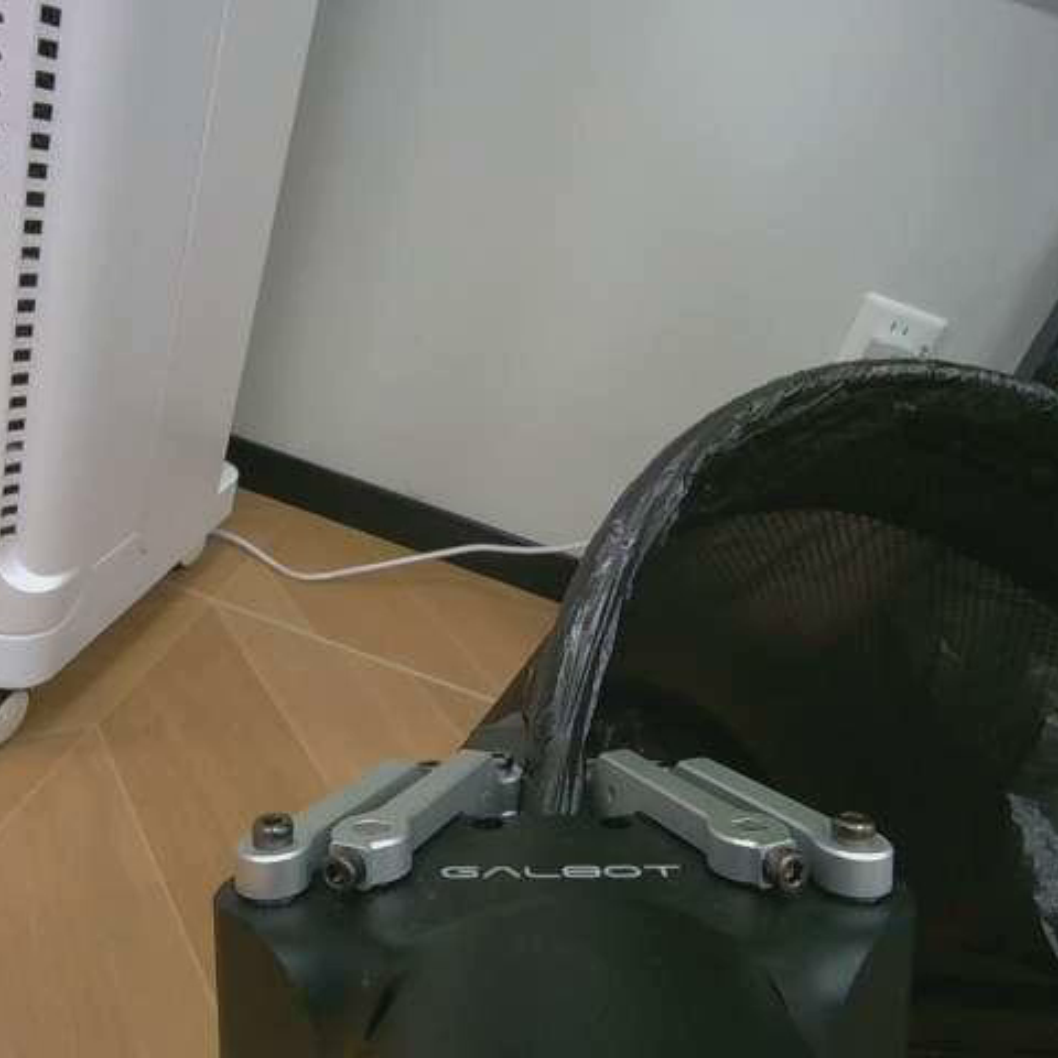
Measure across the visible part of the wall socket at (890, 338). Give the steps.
True span ~ 8.1 cm
Edge pixels: (854, 326), (933, 354)
Span in pixels = sqrt((933 - 854)**2 + (354 - 326)**2) = 84 px
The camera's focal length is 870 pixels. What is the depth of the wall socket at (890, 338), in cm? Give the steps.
Distance from the camera = focal length * true span / span in pixels = 870 * 8.1 / 84 = 83.9 cm
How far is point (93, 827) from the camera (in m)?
0.550
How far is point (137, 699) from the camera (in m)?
0.661
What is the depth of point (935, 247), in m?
0.812
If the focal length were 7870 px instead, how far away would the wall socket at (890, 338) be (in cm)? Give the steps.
Distance from the camera = focal length * true span / span in pixels = 7870 * 8.1 / 84 = 758.9 cm
